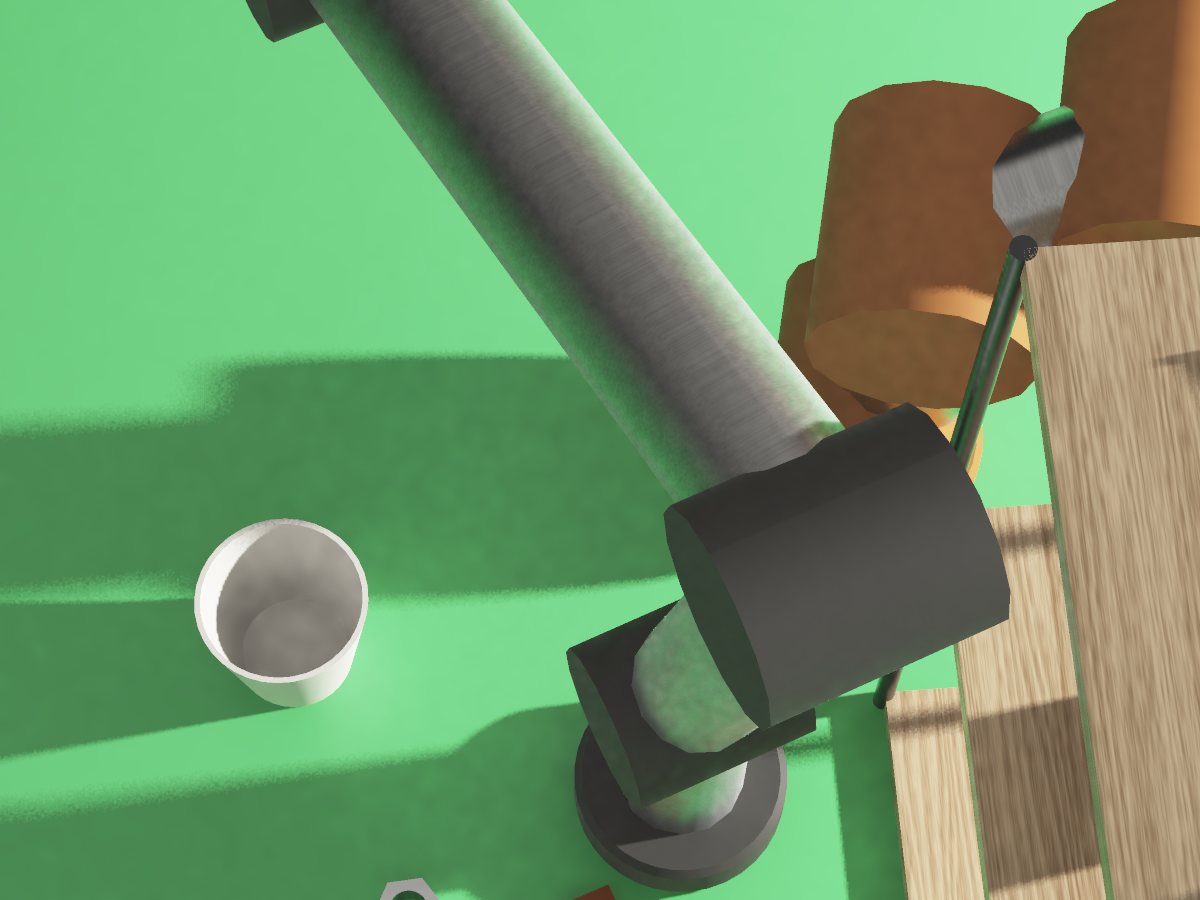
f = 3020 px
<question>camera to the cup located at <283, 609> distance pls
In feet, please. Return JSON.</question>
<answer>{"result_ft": 5.5}</answer>
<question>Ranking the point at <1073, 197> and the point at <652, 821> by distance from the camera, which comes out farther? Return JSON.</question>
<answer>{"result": "point at <652, 821>"}</answer>
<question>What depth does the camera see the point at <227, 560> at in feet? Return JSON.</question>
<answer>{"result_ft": 5.3}</answer>
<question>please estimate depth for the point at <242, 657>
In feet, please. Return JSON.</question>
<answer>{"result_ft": 5.5}</answer>
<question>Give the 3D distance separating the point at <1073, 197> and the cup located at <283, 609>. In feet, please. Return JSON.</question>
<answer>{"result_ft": 1.8}</answer>
